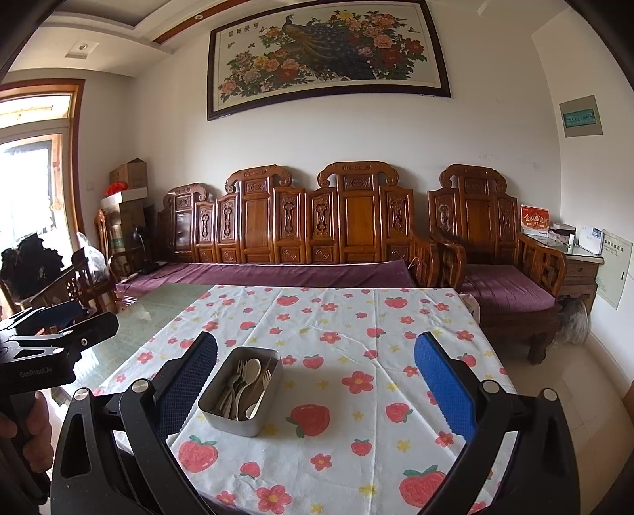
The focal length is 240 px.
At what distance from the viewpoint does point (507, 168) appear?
122.1 centimetres

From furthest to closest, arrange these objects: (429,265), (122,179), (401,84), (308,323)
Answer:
(122,179) > (401,84) > (429,265) > (308,323)

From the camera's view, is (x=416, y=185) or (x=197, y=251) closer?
(x=416, y=185)

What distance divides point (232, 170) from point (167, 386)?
1.873 metres

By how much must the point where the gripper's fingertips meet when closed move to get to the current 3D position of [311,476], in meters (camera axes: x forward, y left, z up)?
(0.149, 0.007, -0.293)

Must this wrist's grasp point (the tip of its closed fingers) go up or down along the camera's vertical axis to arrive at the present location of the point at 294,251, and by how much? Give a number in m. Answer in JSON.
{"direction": "up", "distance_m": 0.144}

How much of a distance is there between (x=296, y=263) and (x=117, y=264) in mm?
1446

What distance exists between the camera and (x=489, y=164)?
1254 mm

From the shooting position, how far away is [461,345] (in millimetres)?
538

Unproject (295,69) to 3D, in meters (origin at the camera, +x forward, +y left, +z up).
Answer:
(1.310, 0.141, 1.402)

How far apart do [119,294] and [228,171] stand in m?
1.291

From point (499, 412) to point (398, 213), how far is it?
1.524 m

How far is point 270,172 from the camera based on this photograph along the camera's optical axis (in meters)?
1.583

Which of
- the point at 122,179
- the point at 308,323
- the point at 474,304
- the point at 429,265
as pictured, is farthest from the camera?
the point at 122,179

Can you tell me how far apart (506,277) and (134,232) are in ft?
8.767

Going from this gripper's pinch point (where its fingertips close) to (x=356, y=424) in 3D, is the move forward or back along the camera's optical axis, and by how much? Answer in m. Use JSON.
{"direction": "forward", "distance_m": 0.249}

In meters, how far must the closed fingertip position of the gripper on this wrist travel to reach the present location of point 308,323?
0.607

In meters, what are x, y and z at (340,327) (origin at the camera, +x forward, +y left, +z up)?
(0.695, -0.072, -0.173)

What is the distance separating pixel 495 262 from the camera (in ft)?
4.285

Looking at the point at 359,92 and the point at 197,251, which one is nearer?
the point at 359,92

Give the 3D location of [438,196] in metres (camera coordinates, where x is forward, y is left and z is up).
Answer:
(1.380, -0.788, 0.457)

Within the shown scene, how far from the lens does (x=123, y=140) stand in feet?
5.827

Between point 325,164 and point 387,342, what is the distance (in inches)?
50.74

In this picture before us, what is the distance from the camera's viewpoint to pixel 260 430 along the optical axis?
368 millimetres

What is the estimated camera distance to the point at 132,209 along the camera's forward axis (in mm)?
1663

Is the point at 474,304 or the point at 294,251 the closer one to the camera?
the point at 474,304

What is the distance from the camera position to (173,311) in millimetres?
826
